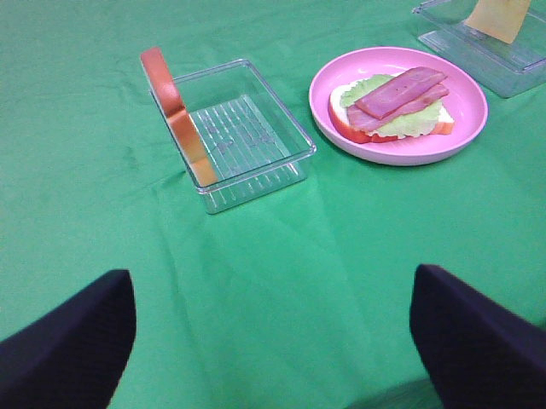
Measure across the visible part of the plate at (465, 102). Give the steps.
Real span ≈ 20.7 cm
Edges: (310, 106), (487, 106)
Span in pixels = 487 - 310 = 177 px
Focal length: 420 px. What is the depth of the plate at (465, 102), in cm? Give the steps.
Distance from the camera = focal length * real span / span in pixels = 420 * 20.7 / 177 = 49.1 cm
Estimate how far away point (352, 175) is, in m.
0.477
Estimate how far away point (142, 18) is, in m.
0.722
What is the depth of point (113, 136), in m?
0.530
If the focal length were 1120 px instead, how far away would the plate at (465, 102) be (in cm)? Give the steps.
Distance from the camera = focal length * real span / span in pixels = 1120 * 20.7 / 177 = 131.0 cm
